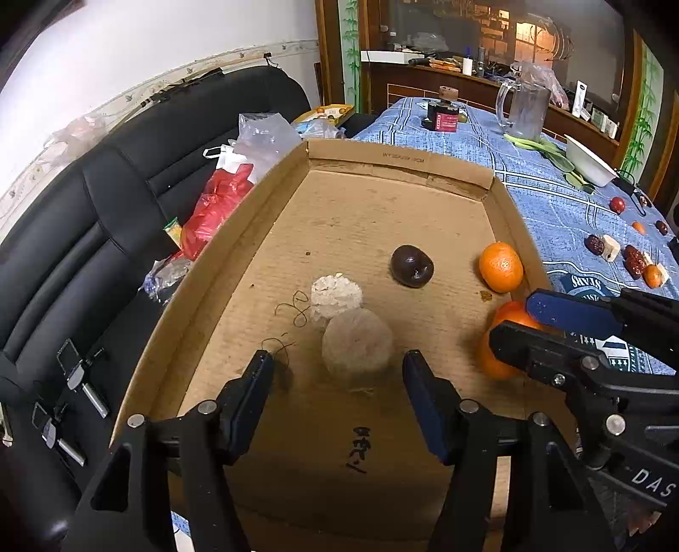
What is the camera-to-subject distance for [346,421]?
0.366 feet

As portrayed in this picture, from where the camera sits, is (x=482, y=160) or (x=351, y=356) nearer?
(x=351, y=356)

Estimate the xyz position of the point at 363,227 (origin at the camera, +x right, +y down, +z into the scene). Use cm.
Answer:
(2.0, -4.6, 20.0)

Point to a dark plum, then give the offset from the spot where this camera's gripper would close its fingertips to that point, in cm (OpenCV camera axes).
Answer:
(412, 266), offset (4.4, -4.7, 1.8)

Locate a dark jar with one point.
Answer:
(444, 117)

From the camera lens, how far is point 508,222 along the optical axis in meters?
0.187

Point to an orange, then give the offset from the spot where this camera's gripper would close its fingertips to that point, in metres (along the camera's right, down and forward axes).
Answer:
[497, 370], offset (0.081, 0.008, -0.021)

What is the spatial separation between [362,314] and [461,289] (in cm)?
8.9

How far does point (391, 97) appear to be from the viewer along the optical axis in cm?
97.0

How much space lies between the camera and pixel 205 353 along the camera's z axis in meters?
0.131

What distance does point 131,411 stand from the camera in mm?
76

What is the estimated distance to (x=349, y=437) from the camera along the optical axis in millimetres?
106

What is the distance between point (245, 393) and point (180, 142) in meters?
0.938

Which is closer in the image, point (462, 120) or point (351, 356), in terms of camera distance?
point (351, 356)

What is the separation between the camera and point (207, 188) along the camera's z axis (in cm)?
50.6

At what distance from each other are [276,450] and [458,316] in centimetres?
12.8

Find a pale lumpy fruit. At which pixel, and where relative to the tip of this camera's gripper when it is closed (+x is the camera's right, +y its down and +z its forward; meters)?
(335, 295), offset (-0.001, -0.030, 0.001)

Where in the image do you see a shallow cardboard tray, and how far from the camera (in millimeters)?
(259,221), 183 millimeters

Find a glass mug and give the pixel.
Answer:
[524,106]

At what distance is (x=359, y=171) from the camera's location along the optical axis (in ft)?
0.833

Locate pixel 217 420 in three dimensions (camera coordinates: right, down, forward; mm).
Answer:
(-40, 44, 70)

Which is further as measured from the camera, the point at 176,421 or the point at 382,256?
the point at 382,256

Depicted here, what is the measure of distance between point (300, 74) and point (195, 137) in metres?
0.876
